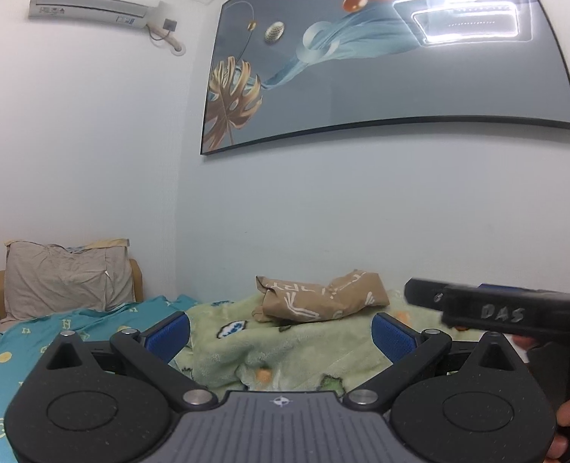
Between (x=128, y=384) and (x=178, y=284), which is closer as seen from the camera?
(x=128, y=384)

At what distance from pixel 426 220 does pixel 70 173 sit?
155.3cm

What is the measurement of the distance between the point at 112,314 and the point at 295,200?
0.94m

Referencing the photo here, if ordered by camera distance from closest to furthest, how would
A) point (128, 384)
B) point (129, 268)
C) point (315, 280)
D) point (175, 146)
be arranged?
point (128, 384) → point (315, 280) → point (129, 268) → point (175, 146)

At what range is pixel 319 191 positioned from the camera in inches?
34.02

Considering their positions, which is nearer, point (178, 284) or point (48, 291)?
point (48, 291)

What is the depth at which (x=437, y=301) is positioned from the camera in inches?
6.10

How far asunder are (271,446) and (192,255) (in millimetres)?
1491

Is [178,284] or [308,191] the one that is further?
[178,284]

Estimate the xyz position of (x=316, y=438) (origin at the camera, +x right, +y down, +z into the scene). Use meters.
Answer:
(0.006, 0.041, 0.045)

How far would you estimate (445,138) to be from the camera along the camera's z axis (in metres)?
0.59

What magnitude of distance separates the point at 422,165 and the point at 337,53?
17.91 inches

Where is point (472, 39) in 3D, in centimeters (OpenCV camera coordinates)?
(47.6, -49.7, 47.1)

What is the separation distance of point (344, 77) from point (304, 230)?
0.51 meters

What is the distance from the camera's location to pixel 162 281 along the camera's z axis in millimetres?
1536

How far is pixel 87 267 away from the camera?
1085 millimetres

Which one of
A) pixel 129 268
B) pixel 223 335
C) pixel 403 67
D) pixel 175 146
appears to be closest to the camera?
pixel 223 335

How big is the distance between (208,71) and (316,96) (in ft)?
2.80

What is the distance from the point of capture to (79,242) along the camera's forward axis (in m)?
1.18

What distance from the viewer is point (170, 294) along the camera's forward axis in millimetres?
1571

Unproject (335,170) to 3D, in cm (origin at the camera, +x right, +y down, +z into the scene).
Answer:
(15.1, -18.3, 81.8)

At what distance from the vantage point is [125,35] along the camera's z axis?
1.16 metres

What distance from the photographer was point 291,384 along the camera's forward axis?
1.373ft
